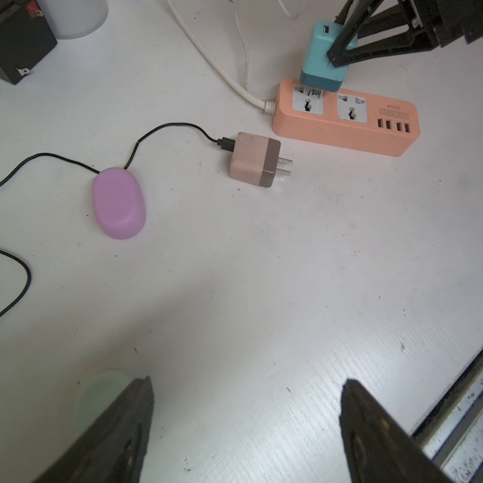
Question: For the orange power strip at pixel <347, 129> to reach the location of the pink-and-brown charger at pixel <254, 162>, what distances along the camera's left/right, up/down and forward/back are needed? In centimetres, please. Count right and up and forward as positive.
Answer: (-9.8, -3.9, -2.4)

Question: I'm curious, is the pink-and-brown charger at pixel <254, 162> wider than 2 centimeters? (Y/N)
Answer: Y

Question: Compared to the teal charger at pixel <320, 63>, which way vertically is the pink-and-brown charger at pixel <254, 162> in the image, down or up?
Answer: down

